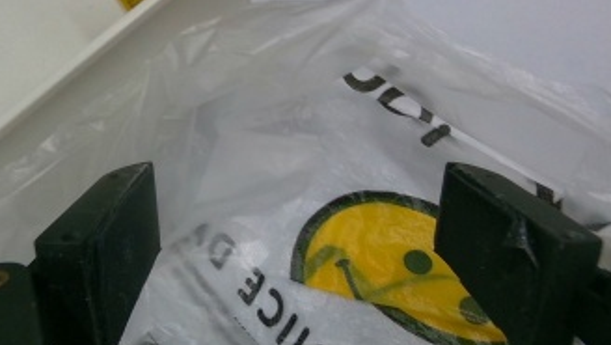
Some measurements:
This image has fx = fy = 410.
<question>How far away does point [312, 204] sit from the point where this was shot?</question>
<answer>19.6 cm</answer>
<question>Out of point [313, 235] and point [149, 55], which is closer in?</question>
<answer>Point [149, 55]</answer>
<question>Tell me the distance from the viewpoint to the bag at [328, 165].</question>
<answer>20.1 cm</answer>
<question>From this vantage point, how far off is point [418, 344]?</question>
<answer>16.8 cm</answer>
